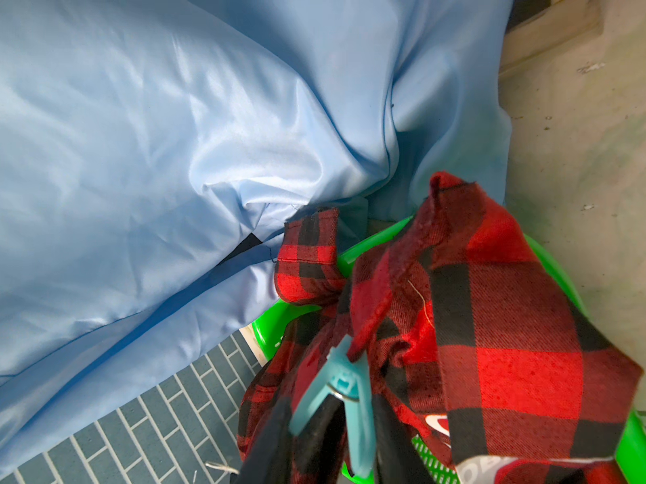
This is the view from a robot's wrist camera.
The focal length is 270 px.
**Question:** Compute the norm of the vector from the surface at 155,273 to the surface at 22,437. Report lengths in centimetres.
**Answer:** 11.8

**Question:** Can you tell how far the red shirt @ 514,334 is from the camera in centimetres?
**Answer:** 10.9

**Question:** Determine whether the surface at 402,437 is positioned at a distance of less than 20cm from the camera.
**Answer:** Yes.

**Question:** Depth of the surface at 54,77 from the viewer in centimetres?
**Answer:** 16.0

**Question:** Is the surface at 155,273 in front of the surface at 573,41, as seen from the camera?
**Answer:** No.

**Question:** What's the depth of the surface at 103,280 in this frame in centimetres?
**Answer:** 20.6

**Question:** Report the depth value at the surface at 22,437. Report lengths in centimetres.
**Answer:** 17.0

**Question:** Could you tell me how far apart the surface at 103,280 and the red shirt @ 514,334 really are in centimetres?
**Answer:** 26.2

